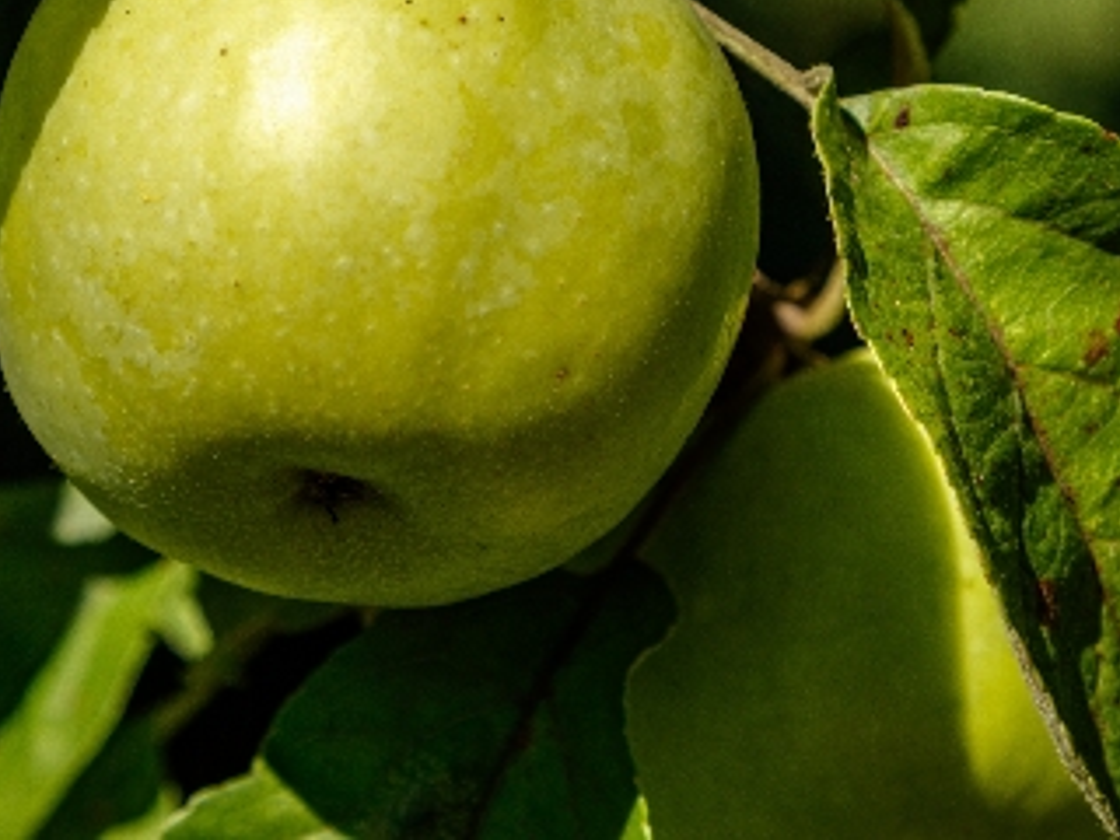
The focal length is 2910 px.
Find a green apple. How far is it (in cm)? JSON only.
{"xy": [362, 225], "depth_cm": 26.6}
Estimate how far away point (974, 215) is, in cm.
30.3
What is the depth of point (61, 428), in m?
0.29
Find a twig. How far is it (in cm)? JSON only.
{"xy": [764, 61], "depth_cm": 30.2}
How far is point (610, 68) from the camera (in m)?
0.28
